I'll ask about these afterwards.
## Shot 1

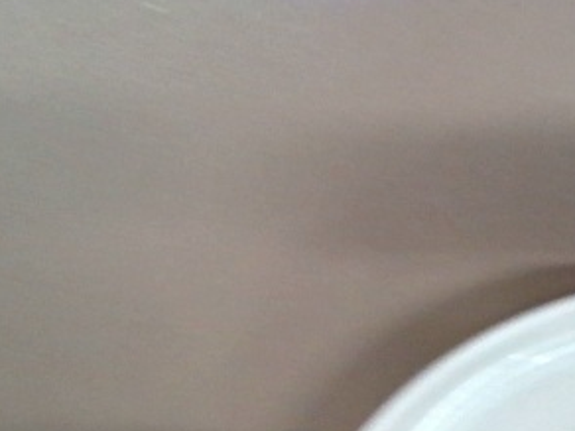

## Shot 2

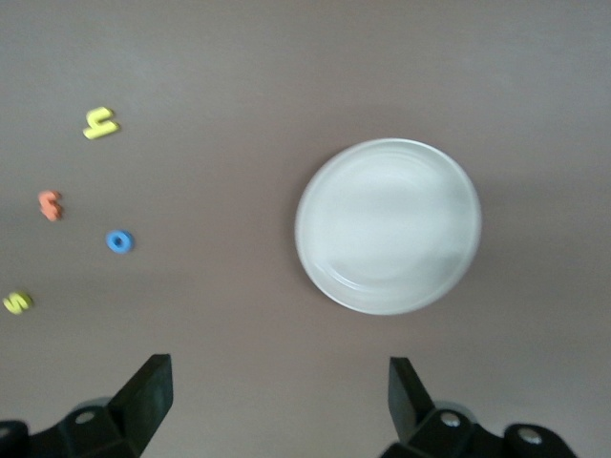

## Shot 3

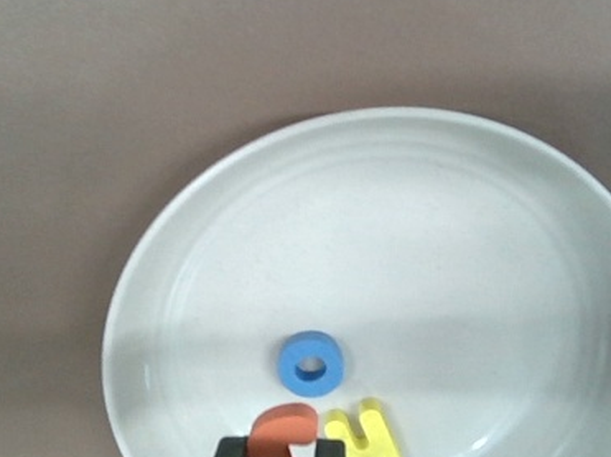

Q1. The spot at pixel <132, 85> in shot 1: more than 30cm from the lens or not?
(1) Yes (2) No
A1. (2) No

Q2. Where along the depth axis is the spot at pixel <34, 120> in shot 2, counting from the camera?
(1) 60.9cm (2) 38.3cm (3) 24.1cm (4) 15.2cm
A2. (2) 38.3cm

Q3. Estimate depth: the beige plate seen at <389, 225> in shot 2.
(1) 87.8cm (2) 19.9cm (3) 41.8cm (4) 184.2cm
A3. (3) 41.8cm

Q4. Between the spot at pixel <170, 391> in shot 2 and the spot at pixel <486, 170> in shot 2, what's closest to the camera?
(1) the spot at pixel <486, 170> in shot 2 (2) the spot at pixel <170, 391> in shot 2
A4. (2) the spot at pixel <170, 391> in shot 2

